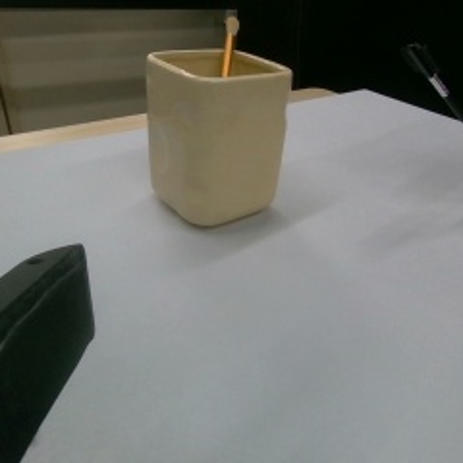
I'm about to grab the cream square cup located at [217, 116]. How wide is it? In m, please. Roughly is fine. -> 0.10 m
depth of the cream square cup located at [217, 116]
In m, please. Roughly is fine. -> 0.26 m
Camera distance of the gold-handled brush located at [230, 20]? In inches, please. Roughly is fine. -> 13 in
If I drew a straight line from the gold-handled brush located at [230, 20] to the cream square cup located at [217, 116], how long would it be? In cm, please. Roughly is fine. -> 11 cm
